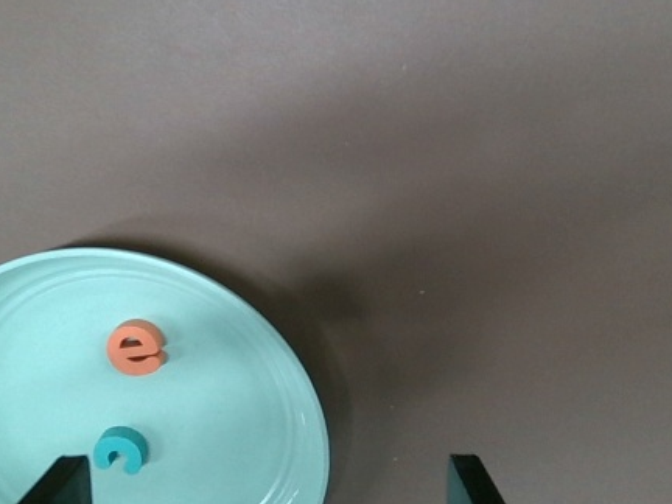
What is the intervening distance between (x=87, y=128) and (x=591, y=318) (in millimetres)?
239

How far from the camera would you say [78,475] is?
0.458ft

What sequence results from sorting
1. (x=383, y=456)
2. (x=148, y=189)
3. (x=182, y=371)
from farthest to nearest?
1. (x=383, y=456)
2. (x=182, y=371)
3. (x=148, y=189)

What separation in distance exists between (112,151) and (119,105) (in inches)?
0.80

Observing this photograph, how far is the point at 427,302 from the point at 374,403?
5.8cm

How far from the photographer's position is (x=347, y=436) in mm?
299

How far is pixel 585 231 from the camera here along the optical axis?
0.877ft

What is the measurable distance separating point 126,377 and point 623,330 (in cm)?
23.2

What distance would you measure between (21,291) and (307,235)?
130mm

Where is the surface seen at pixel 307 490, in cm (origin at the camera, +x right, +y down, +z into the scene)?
(-1.4, 11.2, 28.3)

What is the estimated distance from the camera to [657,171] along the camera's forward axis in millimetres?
259

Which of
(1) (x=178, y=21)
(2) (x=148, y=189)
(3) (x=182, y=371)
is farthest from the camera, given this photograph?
(3) (x=182, y=371)

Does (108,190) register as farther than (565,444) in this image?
No

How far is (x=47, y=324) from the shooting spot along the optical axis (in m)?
0.273

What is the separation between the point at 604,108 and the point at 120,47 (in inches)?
7.90

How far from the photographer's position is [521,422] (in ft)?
0.975

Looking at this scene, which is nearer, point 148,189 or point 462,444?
point 148,189

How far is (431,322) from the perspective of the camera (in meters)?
0.280

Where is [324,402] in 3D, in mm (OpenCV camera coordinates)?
(-6, 73, 293)

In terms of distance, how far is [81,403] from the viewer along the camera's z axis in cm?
28.7

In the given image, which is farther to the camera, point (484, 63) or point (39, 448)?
point (39, 448)

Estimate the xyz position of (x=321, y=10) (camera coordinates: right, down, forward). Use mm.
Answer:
(-6, -97, 238)

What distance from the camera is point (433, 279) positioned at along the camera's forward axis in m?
0.274
